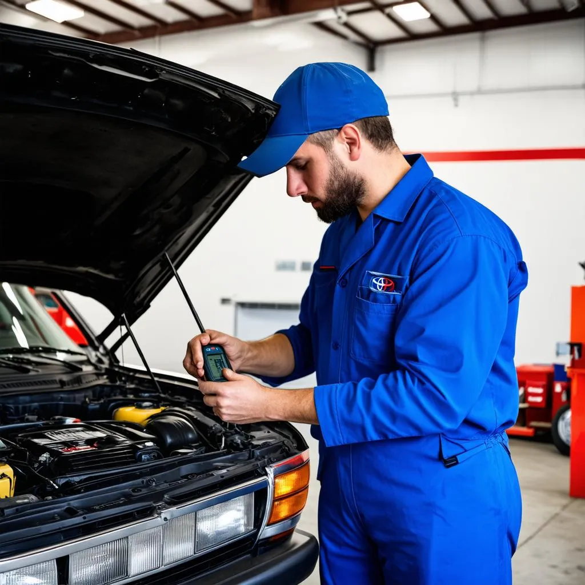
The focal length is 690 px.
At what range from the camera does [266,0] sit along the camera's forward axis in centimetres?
802

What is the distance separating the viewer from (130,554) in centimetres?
148

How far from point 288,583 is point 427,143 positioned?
7122 millimetres

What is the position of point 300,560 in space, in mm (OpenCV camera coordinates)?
(22, 717, 1834)

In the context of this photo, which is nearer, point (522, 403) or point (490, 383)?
point (490, 383)

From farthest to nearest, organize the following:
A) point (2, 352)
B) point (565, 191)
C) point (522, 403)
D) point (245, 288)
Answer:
point (245, 288)
point (565, 191)
point (522, 403)
point (2, 352)

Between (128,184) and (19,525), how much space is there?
110cm

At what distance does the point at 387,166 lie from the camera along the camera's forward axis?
4.92 feet

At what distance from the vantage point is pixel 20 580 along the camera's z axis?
1311mm

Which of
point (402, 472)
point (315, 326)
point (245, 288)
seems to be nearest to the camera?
point (402, 472)

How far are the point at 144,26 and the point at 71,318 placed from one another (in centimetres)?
752

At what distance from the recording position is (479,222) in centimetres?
140

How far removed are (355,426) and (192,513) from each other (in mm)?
499

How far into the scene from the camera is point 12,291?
276cm

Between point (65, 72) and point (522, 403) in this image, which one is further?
point (522, 403)

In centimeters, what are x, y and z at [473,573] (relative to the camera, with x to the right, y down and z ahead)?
(37, 58, 142)

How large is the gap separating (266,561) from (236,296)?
24.8 feet

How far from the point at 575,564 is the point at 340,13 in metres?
6.13

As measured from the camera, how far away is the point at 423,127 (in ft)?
27.1

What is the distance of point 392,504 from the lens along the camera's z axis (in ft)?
4.66

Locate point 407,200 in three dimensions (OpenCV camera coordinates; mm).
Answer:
(245, -196, 1471)

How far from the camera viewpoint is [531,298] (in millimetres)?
7473

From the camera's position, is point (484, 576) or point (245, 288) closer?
point (484, 576)
